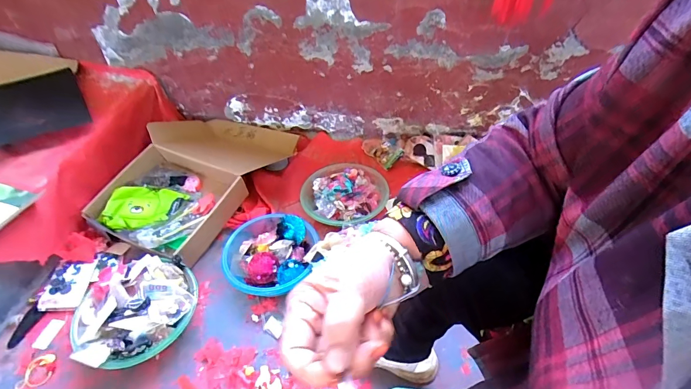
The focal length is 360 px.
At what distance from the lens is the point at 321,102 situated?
120.9cm

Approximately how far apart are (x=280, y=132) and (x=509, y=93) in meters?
0.76

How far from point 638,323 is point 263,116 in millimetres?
1257

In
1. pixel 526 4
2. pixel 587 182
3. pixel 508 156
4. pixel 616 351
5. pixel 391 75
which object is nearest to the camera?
pixel 616 351

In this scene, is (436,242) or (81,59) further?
(81,59)

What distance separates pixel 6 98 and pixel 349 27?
3.541 ft

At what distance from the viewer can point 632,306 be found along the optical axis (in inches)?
7.46

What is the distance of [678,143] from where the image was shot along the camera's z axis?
18.0 cm

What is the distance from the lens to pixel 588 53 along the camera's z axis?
95.8 centimetres

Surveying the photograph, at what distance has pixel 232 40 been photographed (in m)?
1.15

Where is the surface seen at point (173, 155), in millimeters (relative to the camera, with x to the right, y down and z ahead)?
(-533, -120, 1114)

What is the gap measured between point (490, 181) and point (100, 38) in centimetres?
144.0

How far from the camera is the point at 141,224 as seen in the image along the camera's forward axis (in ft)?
3.12

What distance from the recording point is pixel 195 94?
4.285ft

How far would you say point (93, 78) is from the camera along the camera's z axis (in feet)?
4.44

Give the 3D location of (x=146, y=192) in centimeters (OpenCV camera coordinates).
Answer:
(-56.8, -0.6, 102.9)

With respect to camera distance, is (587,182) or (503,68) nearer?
(587,182)

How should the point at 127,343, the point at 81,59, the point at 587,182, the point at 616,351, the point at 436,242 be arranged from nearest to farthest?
1. the point at 616,351
2. the point at 587,182
3. the point at 436,242
4. the point at 127,343
5. the point at 81,59

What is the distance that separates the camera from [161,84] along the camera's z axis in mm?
1283

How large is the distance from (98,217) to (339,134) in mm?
775

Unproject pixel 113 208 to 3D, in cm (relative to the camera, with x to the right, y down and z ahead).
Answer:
(-64.2, 3.8, 99.9)

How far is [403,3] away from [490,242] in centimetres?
84.0

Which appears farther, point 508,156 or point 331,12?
point 331,12
